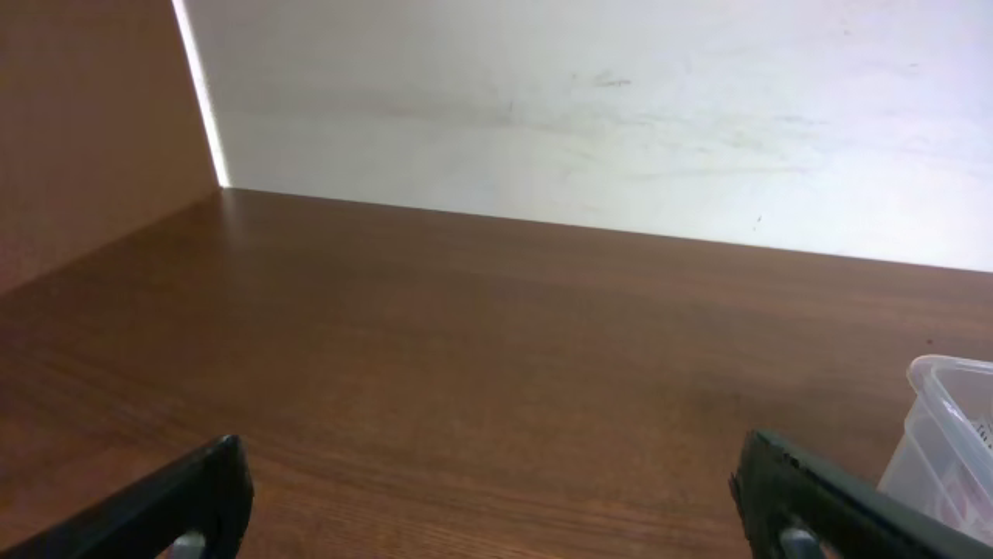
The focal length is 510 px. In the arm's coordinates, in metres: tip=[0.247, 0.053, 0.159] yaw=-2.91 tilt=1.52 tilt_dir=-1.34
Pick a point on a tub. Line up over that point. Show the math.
Tub: at (950, 434)
Spot straight below the gripper: below the picture
Error right in the picture ≈ 0.201 m
Error up in the picture ≈ 0.091 m
Picture right, in the arm's axes = (cos(yaw), sin(yaw)) = (cos(-2.91), sin(-2.91)) = (-0.973, -0.230)
Picture up, in the arm's axes = (-sin(yaw), cos(yaw)) = (0.230, -0.973)
Move = error right × picture right + error up × picture up = 0.201 × (-0.973, -0.230) + 0.091 × (0.230, -0.973) = (-0.175, -0.135) m
Goal = tip + move = (0.247, 0.053) + (-0.175, -0.135) = (0.072, -0.082) m
Distance to move = √((-0.175)² + (-0.135)²) = 0.221 m
Lined up already (within 0.02 m)? 0.221 ≥ 0.02, so no
